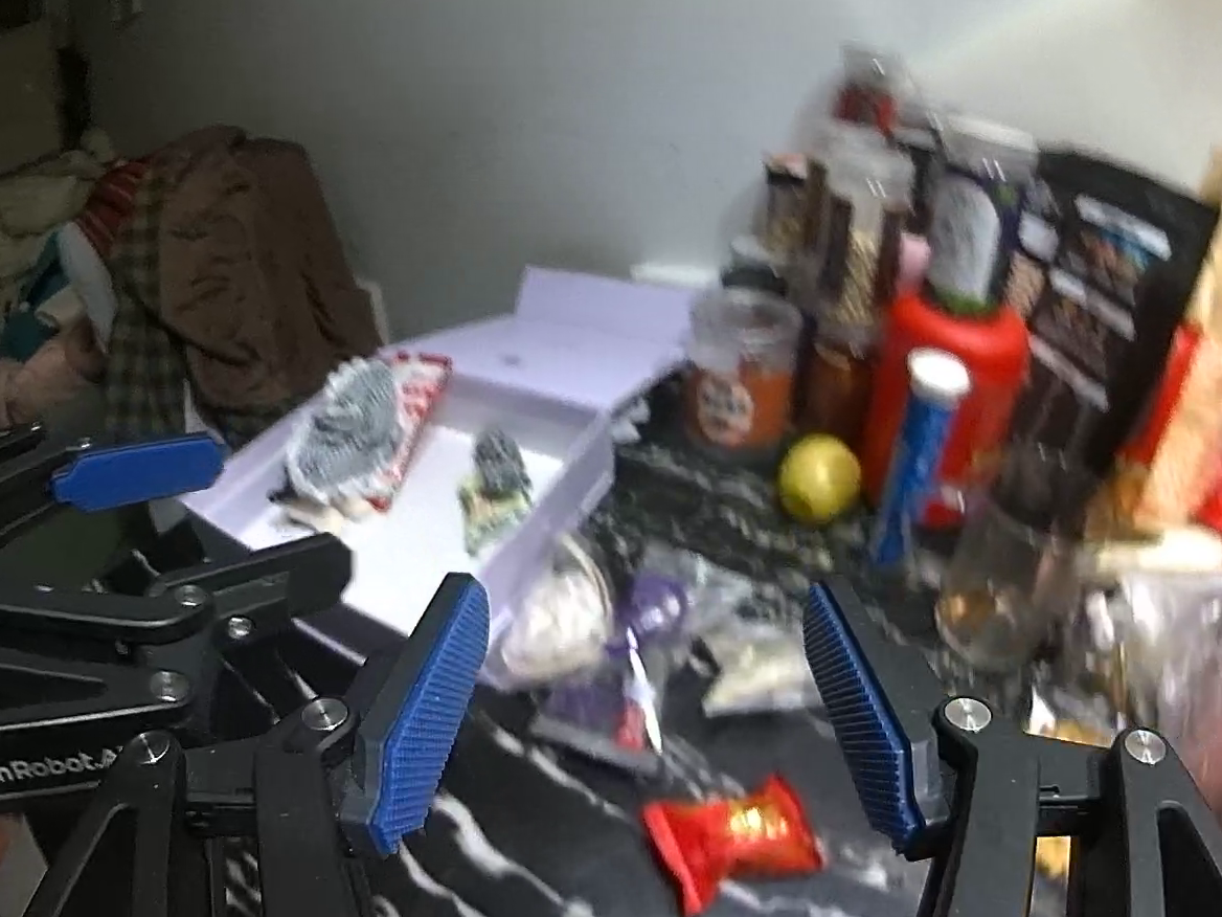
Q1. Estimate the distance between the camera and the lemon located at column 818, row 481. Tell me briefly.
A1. Looks like 0.413 m.

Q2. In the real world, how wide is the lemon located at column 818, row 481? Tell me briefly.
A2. roughly 0.058 m

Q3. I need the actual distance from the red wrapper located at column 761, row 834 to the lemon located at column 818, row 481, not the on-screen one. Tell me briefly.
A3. They're about 0.238 m apart.

